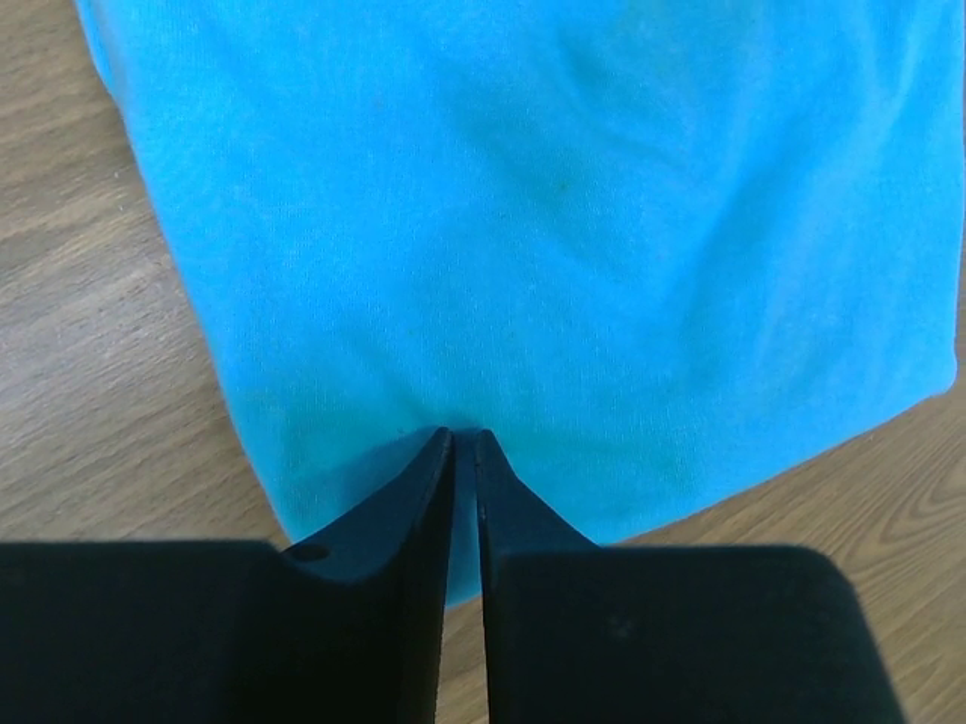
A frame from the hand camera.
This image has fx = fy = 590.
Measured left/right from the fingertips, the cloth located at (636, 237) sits 5 cm to the right.
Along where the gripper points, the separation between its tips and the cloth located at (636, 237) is 5 cm.
